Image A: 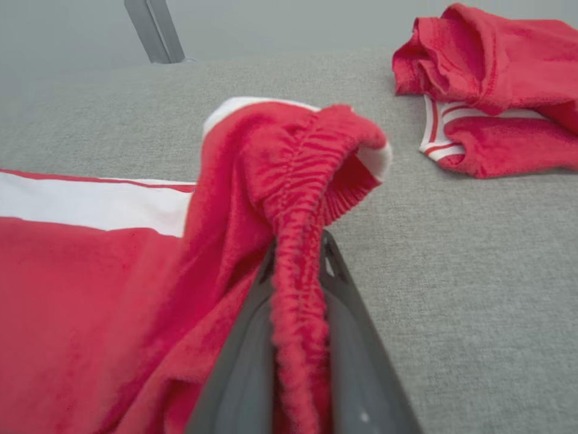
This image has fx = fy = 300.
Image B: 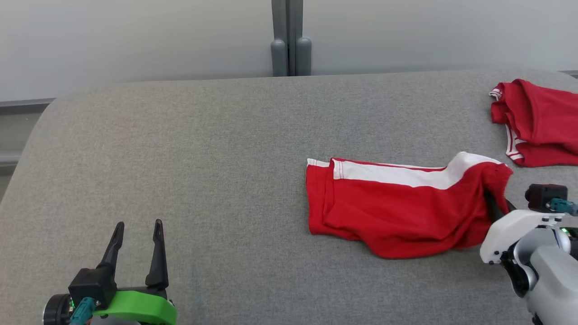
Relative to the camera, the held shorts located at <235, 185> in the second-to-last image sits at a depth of 10.1 cm.
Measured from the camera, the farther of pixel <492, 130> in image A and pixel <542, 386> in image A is pixel <492, 130> in image A.
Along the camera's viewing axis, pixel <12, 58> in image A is 60.2 cm out.
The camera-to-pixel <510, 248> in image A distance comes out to 15.4 cm.
